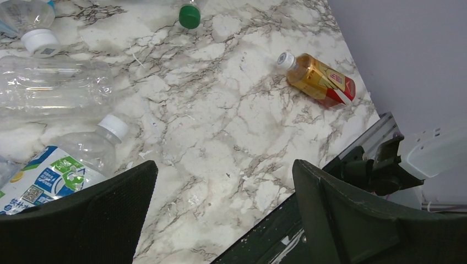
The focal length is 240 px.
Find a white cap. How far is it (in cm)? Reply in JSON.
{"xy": [41, 42], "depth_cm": 24.4}
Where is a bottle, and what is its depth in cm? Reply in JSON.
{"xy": [320, 82], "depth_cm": 46.2}
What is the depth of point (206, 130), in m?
0.37
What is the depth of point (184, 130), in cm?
35.2
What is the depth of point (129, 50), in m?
0.33
